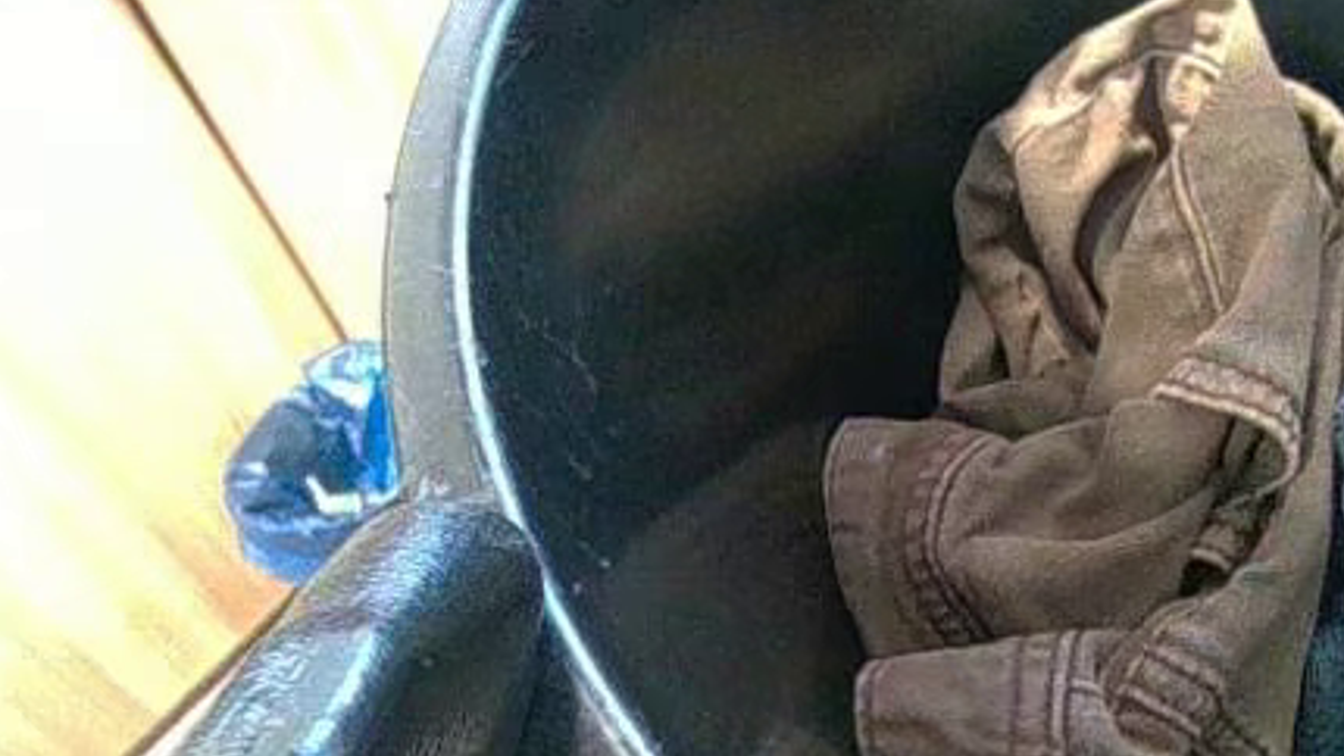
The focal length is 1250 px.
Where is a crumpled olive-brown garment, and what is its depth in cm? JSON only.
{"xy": [1095, 467], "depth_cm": 22.8}
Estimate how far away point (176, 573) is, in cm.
105.5
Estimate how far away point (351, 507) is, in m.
1.06
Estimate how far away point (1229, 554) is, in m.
0.22
